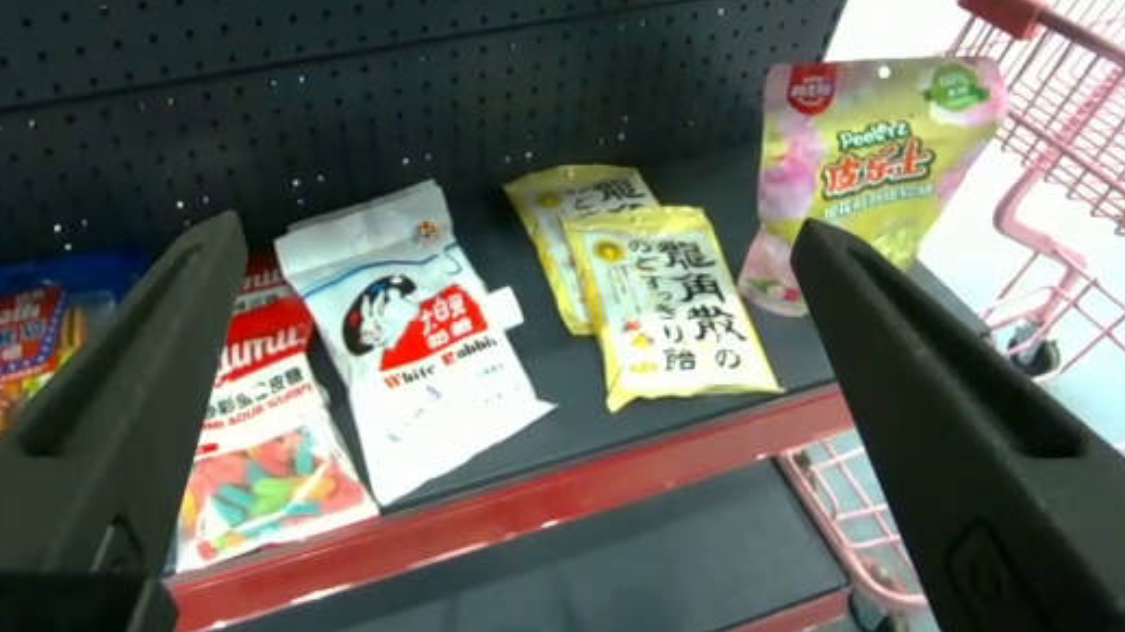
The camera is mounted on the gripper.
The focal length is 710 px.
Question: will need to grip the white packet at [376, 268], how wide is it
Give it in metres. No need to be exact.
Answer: 0.12 m

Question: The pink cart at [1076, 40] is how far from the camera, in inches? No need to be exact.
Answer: 20 in

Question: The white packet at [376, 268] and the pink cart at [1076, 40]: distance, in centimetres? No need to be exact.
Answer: 53 cm

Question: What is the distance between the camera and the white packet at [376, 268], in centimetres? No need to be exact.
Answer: 55 cm

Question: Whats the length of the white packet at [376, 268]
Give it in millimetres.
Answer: 215 mm

